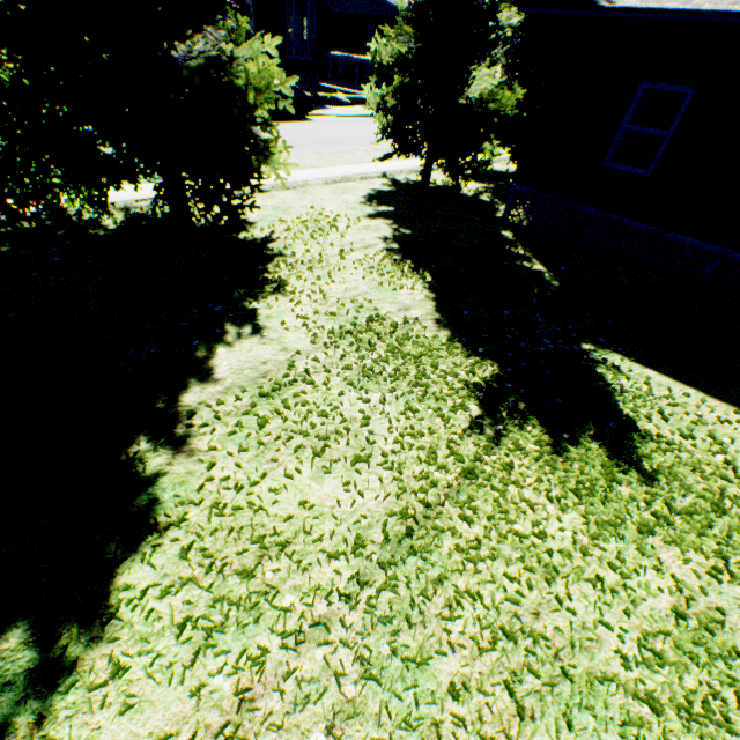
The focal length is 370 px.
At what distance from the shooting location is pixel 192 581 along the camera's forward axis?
2.92m

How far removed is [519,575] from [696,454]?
3125 millimetres

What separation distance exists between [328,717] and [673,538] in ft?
11.5

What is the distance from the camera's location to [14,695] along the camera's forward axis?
2.34 meters

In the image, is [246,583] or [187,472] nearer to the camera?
[246,583]

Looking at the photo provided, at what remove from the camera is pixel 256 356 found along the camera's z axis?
200 inches

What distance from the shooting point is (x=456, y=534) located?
3.44m

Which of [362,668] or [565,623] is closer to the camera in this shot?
[362,668]

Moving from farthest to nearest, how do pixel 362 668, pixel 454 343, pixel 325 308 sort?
pixel 325 308 > pixel 454 343 > pixel 362 668

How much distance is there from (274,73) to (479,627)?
845 centimetres

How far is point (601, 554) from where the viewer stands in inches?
135

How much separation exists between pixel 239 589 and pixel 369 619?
41.1 inches

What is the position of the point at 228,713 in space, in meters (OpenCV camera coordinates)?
(-0.90, 2.18, 2.35)

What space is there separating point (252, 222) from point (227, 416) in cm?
619

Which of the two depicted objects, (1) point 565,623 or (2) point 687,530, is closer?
(1) point 565,623

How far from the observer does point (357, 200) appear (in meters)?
11.0

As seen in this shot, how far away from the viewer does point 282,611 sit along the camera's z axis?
112 inches

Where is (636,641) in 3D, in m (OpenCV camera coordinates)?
(2.12, 2.15, 2.94)

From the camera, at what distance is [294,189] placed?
11.1 m

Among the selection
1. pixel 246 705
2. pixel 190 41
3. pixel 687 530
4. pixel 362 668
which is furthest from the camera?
pixel 190 41

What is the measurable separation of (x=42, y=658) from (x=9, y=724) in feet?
1.05

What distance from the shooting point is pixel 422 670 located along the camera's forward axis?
2.67m

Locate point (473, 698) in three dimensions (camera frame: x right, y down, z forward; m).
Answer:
(0.72, 2.29, 2.58)
